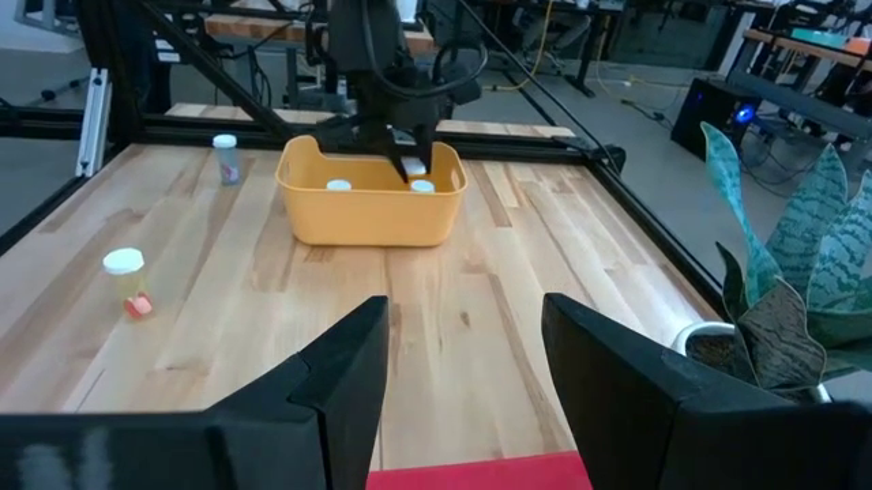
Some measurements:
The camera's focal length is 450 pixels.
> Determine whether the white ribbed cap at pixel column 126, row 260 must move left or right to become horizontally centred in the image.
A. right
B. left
A.
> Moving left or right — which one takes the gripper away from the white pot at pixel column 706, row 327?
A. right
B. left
B.
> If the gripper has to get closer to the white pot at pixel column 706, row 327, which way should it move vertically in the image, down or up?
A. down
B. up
A.
